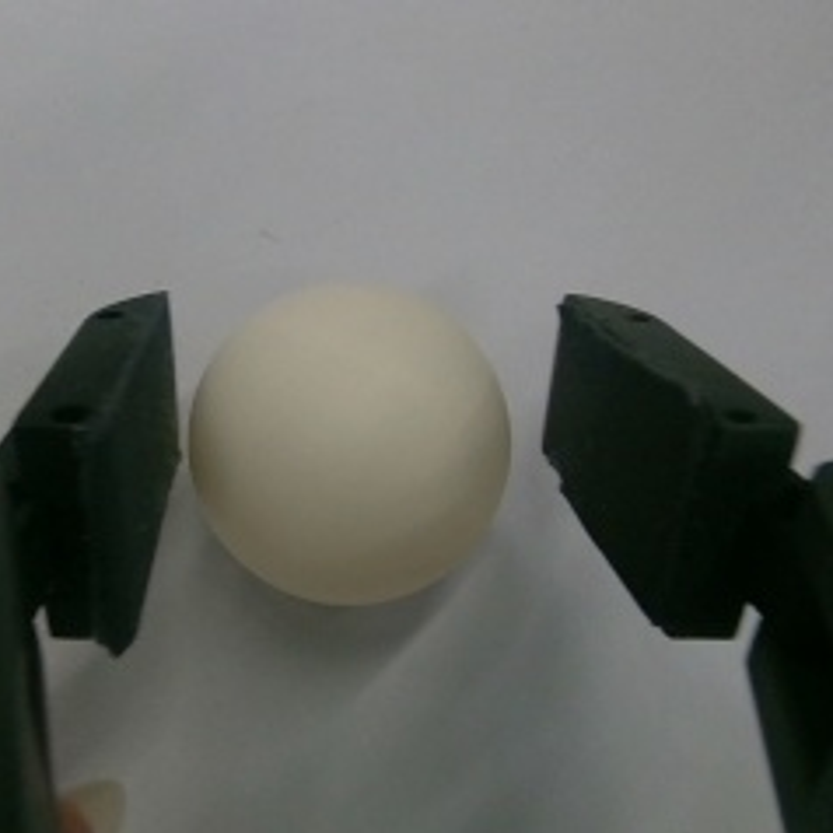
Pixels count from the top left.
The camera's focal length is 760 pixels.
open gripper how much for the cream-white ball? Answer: 3.5 cm
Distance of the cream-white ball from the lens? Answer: 8.1 cm
